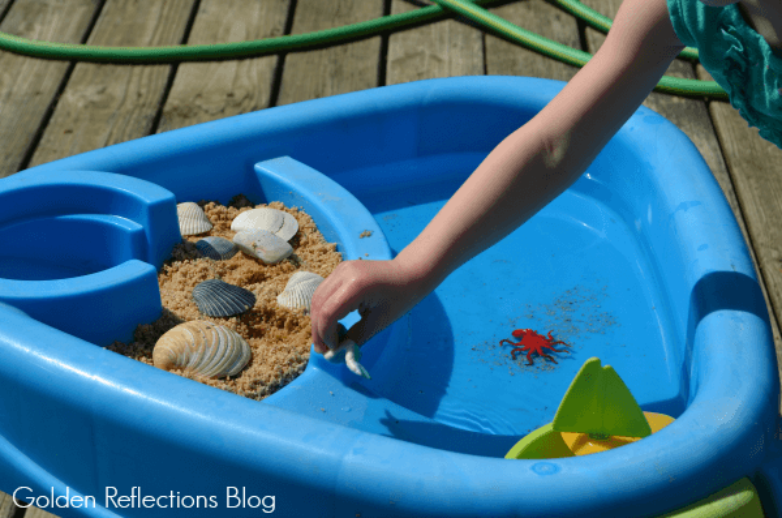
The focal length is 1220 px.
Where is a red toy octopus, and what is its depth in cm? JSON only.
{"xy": [533, 345], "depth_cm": 102.7}
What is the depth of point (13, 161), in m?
1.31
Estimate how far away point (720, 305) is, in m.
0.93
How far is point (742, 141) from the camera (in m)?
1.36
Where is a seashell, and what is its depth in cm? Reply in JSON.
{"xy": [202, 350], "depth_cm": 93.6}
